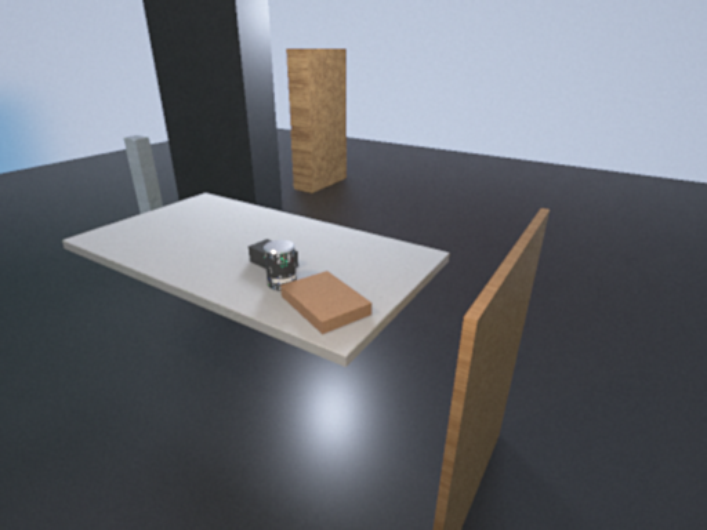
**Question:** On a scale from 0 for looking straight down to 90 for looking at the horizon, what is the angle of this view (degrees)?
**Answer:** 63

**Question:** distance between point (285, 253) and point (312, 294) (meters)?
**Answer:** 0.12

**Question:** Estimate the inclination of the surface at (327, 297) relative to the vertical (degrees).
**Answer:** 90

